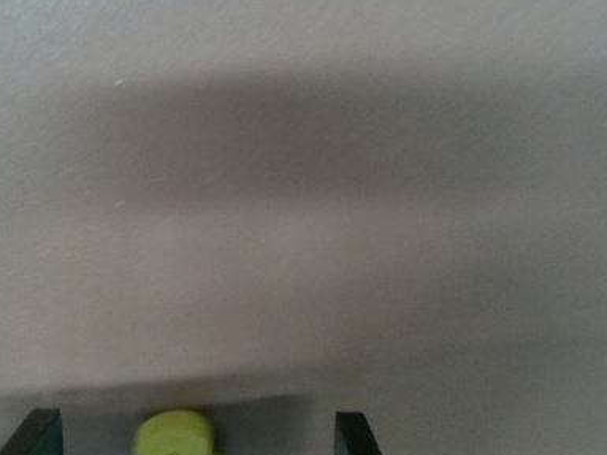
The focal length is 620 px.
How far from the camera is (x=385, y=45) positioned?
0.468 feet

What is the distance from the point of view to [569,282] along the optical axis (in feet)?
0.550

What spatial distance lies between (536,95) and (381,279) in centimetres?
5.8

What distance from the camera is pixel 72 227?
5.65 inches

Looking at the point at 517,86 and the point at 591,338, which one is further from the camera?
the point at 591,338

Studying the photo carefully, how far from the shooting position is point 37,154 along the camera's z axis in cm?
13.8

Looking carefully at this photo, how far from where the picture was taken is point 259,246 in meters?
0.152

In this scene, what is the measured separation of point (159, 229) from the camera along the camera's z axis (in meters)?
0.147

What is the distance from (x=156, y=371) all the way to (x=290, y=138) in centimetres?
6.9

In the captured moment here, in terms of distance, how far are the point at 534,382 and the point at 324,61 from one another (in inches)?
4.14

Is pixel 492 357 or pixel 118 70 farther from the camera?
pixel 492 357

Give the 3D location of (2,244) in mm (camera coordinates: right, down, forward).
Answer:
(-73, 4, 142)

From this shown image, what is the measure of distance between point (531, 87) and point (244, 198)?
7.3 centimetres

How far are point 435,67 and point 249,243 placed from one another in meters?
0.061

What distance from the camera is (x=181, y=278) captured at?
151 millimetres

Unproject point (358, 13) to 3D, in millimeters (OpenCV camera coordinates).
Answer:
(12, -49, 140)

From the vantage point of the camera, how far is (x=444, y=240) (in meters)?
0.159

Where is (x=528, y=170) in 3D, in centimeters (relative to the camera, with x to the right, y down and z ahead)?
(5.5, -1.4, 15.7)

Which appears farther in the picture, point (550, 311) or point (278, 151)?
point (550, 311)

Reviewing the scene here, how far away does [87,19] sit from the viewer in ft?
0.430

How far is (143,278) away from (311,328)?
0.045 m
